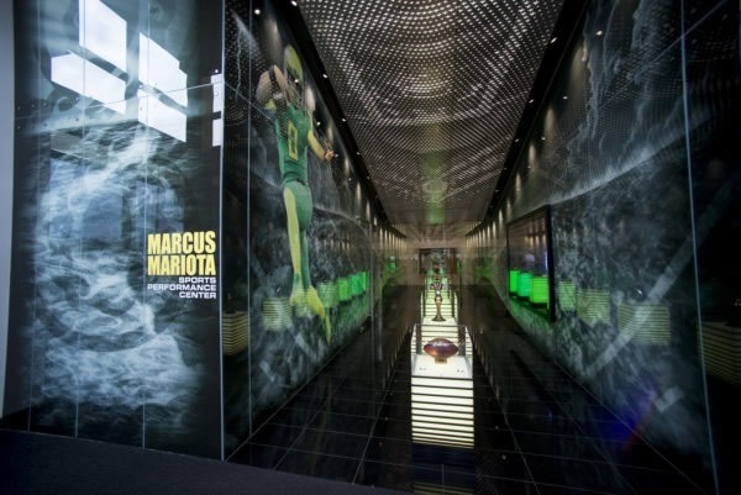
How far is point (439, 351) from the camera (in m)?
3.568
